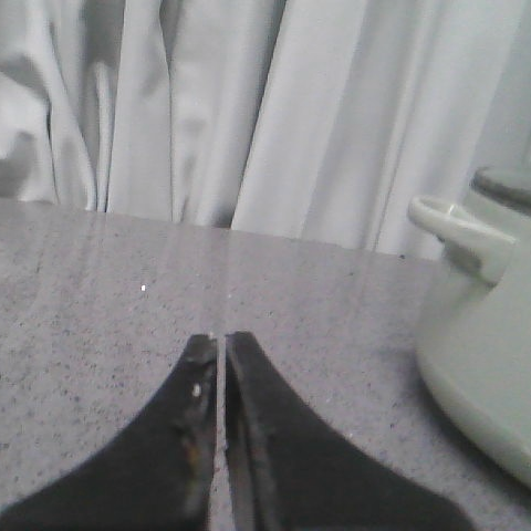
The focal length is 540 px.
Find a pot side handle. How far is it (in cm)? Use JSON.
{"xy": [447, 220], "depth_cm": 28.7}
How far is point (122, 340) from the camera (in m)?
0.37
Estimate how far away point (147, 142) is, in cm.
61.9
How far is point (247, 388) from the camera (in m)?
0.09
